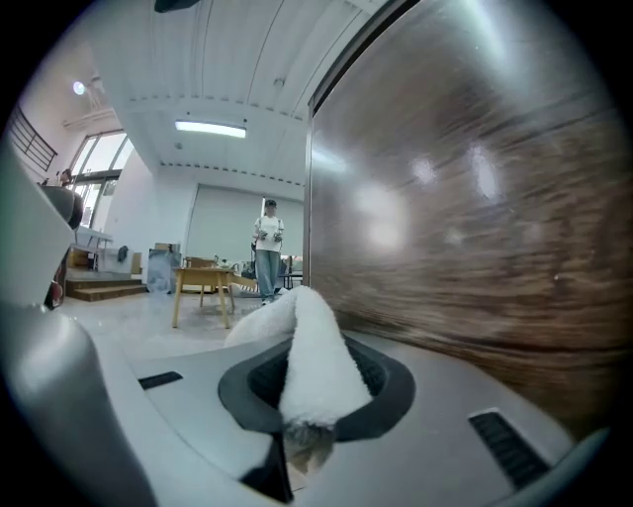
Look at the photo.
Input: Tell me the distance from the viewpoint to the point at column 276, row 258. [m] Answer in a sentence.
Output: Relative to the camera, the point at column 276, row 258 sits at a depth of 2.273 metres.
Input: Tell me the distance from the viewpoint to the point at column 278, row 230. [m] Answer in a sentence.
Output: Relative to the camera, the point at column 278, row 230 sits at a depth of 2.246 metres.
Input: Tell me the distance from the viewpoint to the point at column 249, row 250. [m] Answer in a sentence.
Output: Relative to the camera, the point at column 249, row 250 sits at a depth of 3.792 metres.
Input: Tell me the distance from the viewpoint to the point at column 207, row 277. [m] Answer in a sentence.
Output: Relative to the camera, the point at column 207, row 277 sits at a depth of 1.003 metres.
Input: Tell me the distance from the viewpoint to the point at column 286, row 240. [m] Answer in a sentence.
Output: Relative to the camera, the point at column 286, row 240 sits at a depth of 4.291 metres.
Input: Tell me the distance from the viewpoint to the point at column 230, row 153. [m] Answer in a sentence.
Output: Relative to the camera, the point at column 230, row 153 sits at a depth of 2.728 metres.
